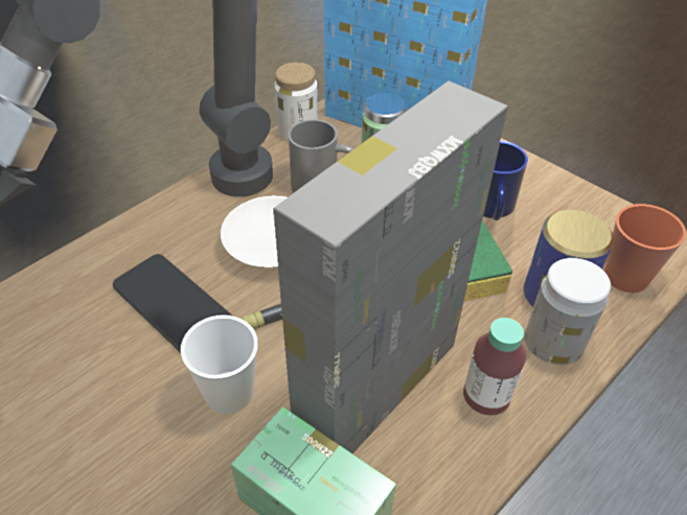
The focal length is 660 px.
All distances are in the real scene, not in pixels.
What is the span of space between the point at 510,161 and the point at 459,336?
0.276 metres

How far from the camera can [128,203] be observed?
2.121m

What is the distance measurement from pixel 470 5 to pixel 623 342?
0.441m

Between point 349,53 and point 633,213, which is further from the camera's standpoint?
point 349,53

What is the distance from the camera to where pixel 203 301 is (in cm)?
79.1

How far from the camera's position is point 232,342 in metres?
0.697

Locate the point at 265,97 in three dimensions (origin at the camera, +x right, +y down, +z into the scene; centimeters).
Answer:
(-30.2, -61.5, 254.2)

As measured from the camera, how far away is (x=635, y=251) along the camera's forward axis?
76.5 cm

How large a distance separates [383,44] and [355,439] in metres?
0.551

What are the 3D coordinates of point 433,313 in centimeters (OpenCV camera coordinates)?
(8.6, 5.4, 64.5)

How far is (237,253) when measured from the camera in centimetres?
84.0

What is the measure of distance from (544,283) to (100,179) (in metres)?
1.840

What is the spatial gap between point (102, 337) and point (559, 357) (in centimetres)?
51.4

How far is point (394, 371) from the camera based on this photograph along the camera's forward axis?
2.102ft

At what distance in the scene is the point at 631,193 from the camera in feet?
7.133

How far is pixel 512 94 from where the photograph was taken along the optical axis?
100.83 inches

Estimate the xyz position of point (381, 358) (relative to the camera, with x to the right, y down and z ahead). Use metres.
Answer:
(0.033, 0.090, 0.593)

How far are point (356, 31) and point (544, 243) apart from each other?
0.414m

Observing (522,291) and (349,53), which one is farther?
(349,53)

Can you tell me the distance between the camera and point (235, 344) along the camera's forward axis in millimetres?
698
